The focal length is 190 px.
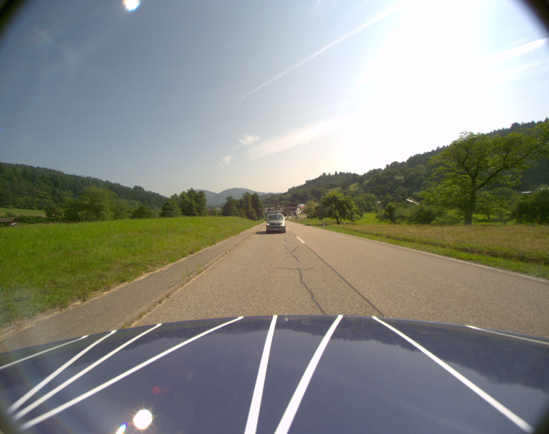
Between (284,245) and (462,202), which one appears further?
(462,202)

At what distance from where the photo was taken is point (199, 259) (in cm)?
791

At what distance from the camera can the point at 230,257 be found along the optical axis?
8.29 m

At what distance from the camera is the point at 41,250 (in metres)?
5.71

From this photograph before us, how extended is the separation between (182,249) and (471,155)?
2678 centimetres

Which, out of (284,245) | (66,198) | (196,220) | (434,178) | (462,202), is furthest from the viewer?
(66,198)

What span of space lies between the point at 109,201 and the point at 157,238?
89.1 metres

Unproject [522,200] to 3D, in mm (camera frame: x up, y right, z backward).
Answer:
(3825, 50589, -39432)

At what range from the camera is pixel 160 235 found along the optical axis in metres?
9.90

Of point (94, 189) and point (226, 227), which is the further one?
point (94, 189)

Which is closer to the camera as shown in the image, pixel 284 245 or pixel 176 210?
pixel 284 245

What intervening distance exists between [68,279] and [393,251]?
10.7 metres

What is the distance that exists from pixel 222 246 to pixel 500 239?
13.2m

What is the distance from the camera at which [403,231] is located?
14513 millimetres

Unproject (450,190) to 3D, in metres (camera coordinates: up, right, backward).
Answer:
(3.61, 21.83, -24.01)

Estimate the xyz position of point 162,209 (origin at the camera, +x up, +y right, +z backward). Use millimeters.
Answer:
(4032, -45066, -76574)

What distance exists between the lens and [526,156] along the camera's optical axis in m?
18.1

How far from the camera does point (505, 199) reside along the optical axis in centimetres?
1959

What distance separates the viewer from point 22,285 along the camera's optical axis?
3.77 m

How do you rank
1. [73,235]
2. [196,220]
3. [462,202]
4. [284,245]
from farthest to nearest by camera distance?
1. [462,202]
2. [196,220]
3. [284,245]
4. [73,235]

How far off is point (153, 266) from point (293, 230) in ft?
57.8

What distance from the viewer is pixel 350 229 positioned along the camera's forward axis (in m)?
20.8

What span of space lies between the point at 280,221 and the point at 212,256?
1229cm
